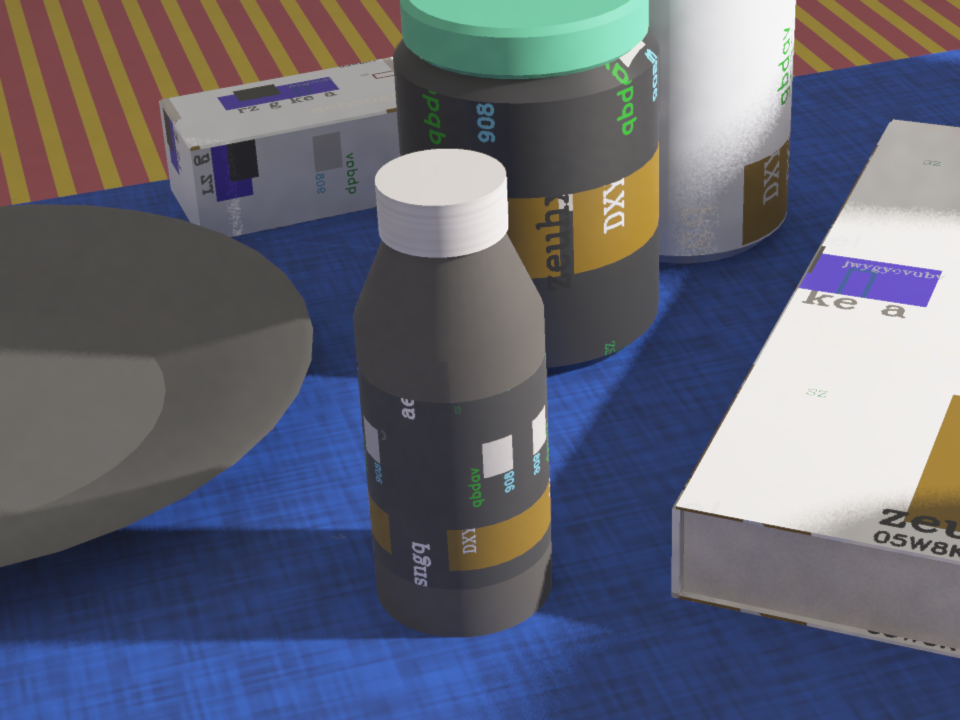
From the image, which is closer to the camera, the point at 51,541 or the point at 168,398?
the point at 51,541

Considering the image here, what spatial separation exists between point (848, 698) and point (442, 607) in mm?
100

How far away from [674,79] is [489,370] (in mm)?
193

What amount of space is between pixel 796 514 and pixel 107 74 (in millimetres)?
2348

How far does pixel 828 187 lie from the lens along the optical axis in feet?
2.301

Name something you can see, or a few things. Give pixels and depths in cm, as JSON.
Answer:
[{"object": "bottle", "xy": [453, 402], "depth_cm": 45.9}]

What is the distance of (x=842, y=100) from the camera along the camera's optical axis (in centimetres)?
76.5

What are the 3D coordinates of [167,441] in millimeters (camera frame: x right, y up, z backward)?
(-88, -23, -563)

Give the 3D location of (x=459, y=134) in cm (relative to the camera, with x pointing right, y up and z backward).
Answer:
(-0.6, 6.3, -55.9)

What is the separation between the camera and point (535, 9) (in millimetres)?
554

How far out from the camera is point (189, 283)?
0.632 m

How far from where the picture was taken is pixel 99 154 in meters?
2.492

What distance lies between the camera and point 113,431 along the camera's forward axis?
57.6 cm

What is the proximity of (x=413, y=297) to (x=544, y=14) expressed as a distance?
132 millimetres

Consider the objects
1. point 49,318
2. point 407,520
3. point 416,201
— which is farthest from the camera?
point 49,318

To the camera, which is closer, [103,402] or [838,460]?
[838,460]

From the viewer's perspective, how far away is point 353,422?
1.909 ft

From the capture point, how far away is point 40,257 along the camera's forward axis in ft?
2.147
